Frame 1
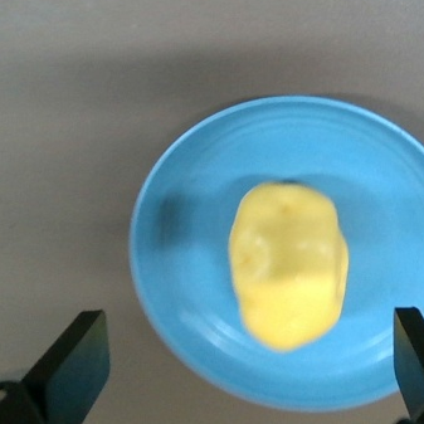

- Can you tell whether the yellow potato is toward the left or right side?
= right
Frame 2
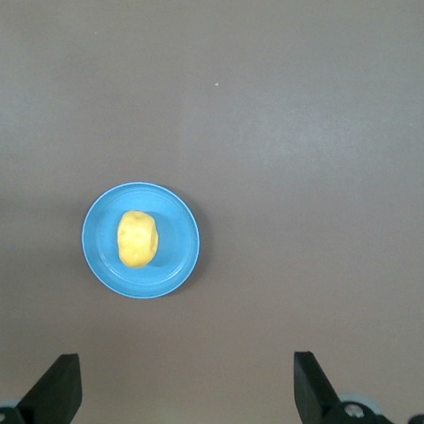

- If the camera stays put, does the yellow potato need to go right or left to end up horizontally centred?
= right
